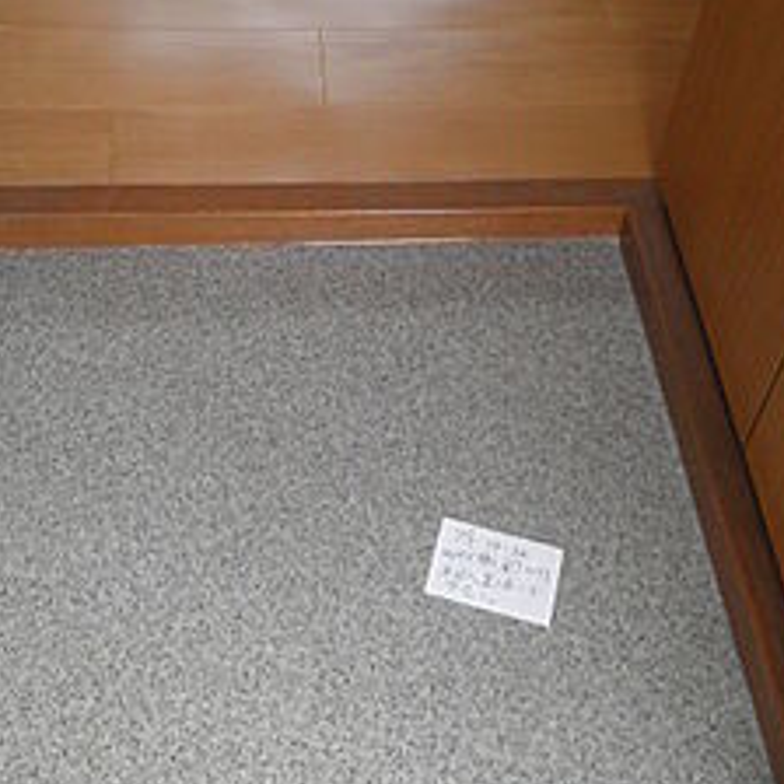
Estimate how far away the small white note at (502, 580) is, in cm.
123.1
